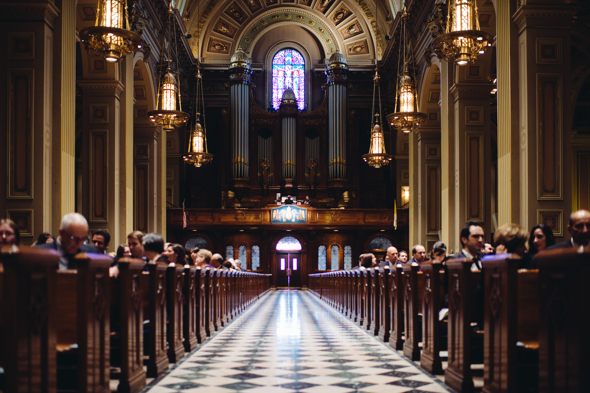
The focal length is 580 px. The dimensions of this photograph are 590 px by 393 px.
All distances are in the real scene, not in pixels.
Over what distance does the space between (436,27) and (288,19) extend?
13.3 m

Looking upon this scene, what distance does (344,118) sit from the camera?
2511 cm

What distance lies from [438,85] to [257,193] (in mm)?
10536

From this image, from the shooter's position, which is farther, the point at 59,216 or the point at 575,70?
the point at 575,70

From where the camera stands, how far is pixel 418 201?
1877cm

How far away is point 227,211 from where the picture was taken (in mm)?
23391

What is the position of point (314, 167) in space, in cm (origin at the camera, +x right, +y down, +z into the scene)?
(87, -130, 2569)

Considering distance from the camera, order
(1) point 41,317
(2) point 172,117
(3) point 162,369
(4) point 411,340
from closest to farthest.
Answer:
(1) point 41,317 → (3) point 162,369 → (4) point 411,340 → (2) point 172,117

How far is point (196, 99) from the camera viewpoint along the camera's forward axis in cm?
2575

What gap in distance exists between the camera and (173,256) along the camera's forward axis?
7.04 metres

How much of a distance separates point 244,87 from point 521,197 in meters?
17.7

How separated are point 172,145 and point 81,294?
2112cm

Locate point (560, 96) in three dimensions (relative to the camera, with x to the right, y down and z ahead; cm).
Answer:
(421, -159, 917)

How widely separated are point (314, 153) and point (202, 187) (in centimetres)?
521

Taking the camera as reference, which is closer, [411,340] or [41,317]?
[41,317]

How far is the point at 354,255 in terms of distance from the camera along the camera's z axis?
24.1 meters

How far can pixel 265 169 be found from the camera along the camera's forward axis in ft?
84.0

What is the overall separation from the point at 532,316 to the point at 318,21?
24.8 metres

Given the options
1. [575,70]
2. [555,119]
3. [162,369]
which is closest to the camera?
[162,369]

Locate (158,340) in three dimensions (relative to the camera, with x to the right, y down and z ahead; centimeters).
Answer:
(-123, 130, 523)

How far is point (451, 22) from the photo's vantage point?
9.52m

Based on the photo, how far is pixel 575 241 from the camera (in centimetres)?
509

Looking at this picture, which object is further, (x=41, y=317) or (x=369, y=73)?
(x=369, y=73)
